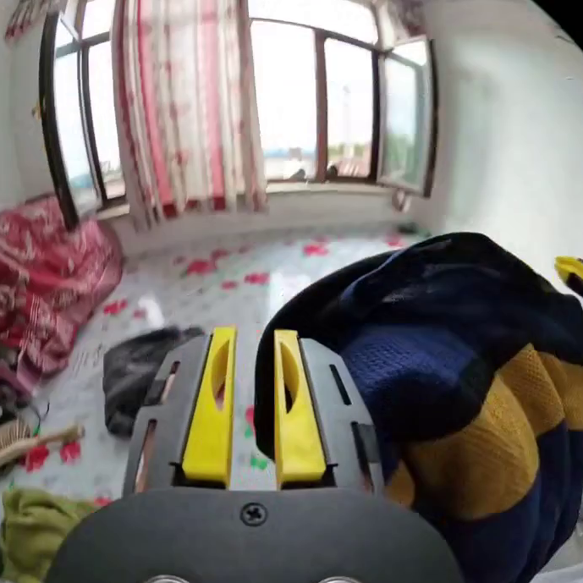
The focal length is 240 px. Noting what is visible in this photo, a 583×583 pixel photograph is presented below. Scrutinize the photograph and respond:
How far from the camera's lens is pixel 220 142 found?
146.9 centimetres

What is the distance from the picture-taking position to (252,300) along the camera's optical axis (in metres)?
1.156

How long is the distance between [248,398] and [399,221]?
7.826ft

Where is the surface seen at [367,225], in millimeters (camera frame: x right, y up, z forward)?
(745, 653, 2260)

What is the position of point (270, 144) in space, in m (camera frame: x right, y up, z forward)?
(-0.142, 1.251, 1.830)

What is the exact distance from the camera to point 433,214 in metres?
2.155

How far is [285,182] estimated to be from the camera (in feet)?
6.603

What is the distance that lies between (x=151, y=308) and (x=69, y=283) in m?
0.473

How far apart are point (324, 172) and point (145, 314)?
1947 mm

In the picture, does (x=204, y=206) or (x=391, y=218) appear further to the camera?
(x=391, y=218)

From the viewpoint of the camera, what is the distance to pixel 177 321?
0.993 m

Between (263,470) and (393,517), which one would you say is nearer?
(393,517)

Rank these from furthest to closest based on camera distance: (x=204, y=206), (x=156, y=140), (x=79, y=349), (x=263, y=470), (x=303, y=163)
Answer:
(x=303, y=163)
(x=204, y=206)
(x=156, y=140)
(x=79, y=349)
(x=263, y=470)

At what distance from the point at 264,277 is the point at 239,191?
0.802m

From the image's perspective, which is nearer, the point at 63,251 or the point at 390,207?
the point at 63,251

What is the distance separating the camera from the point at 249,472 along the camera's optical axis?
1.534ft

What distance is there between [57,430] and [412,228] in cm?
309.2

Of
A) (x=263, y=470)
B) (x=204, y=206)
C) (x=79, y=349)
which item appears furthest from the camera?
(x=204, y=206)

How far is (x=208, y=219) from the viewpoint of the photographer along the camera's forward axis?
1755 millimetres

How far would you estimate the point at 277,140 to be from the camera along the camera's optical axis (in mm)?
1832

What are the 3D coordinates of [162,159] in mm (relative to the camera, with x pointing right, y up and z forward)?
(-841, 951, 1373)

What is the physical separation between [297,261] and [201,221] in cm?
82.7

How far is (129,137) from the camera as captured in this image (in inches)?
45.11
